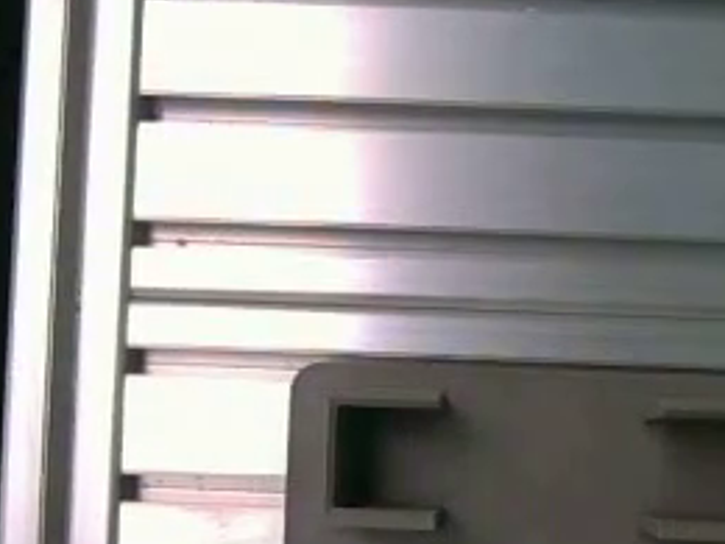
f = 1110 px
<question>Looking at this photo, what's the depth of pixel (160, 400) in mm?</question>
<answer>353 mm</answer>
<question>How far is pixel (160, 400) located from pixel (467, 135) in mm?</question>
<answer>127 mm</answer>
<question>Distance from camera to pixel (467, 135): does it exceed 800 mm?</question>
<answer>Nope</answer>
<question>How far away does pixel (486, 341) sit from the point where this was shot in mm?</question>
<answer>345 mm</answer>
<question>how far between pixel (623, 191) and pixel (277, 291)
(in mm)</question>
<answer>113 mm</answer>
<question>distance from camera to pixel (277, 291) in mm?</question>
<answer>355 mm</answer>
